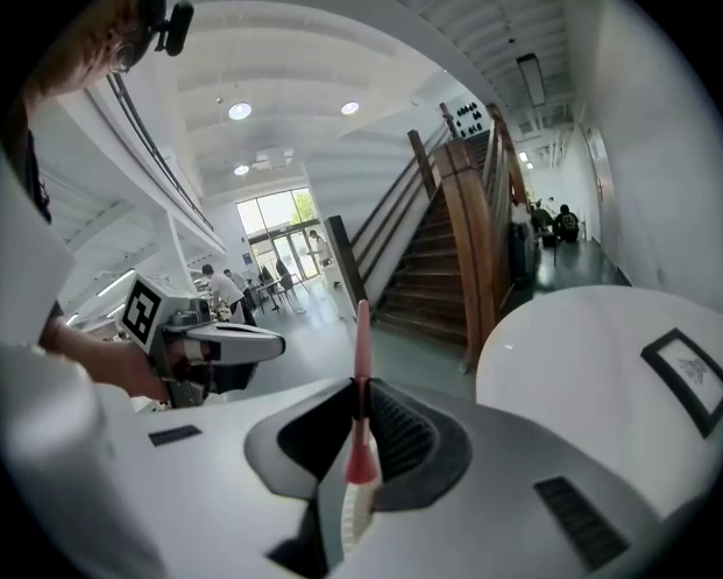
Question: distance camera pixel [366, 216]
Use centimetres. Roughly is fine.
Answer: Approximately 207 cm.

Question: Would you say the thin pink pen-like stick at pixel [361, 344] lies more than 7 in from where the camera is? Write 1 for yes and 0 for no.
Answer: 0

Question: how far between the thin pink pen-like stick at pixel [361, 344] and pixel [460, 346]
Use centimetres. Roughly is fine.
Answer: The distance is about 141 cm.

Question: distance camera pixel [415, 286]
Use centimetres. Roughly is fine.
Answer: It's 197 cm away.

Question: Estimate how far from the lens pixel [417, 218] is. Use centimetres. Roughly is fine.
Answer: Around 254 cm.

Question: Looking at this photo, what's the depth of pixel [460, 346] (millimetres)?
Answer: It's roughly 1220 mm from the lens.

